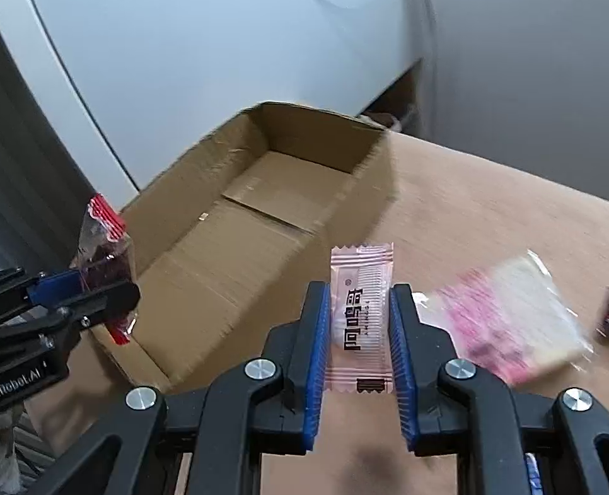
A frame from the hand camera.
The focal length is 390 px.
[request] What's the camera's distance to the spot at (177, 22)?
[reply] approx. 34.9 cm
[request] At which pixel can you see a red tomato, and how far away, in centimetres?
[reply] The camera can't see the red tomato from here.
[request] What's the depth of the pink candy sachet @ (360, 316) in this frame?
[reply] approx. 12.1 cm
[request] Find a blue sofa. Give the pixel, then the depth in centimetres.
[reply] This image doesn't seem to have a blue sofa in it.
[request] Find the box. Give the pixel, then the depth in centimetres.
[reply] (237, 240), 34.3 cm
